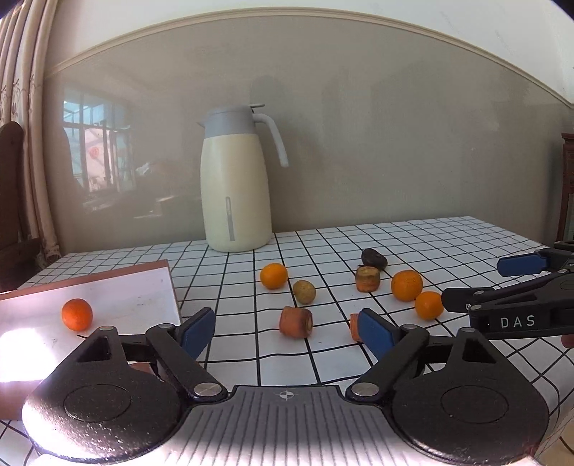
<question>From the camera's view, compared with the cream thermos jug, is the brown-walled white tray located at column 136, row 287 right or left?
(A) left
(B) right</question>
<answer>A</answer>
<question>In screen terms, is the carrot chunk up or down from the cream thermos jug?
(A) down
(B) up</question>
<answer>A</answer>
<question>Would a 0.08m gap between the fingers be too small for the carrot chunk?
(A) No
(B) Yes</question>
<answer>A</answer>
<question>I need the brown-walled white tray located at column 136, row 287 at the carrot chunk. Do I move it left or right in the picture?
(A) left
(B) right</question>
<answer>B</answer>
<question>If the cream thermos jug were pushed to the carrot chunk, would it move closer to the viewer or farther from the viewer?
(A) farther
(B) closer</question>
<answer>B</answer>
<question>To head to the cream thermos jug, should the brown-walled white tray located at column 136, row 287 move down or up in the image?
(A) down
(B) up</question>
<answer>B</answer>
